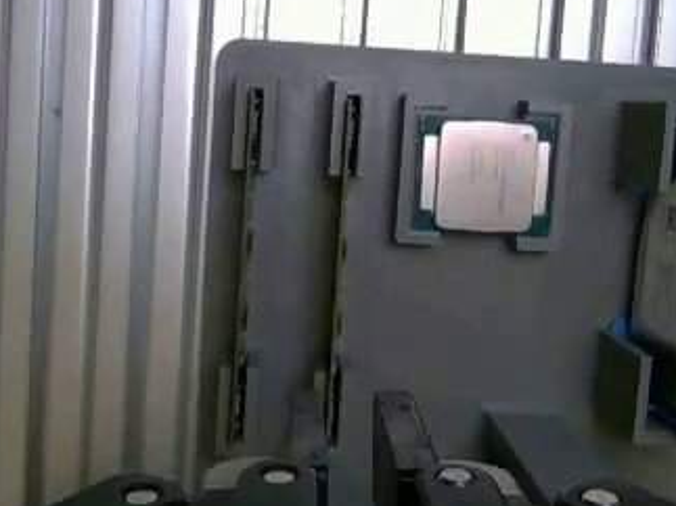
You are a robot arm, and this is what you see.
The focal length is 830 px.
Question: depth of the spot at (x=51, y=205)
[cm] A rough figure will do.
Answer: The spot at (x=51, y=205) appears at a camera distance of 33 centimeters.

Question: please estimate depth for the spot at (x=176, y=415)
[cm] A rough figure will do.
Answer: The depth of the spot at (x=176, y=415) is 34 centimeters.

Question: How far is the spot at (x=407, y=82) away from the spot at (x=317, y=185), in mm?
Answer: The straight-line distance between the spot at (x=407, y=82) and the spot at (x=317, y=185) is 54 millimeters.

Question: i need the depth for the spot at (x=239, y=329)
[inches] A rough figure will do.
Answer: The spot at (x=239, y=329) sits 13 inches from the camera.

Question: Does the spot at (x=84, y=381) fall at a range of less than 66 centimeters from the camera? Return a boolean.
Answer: true

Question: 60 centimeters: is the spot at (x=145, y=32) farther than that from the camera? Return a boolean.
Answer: false

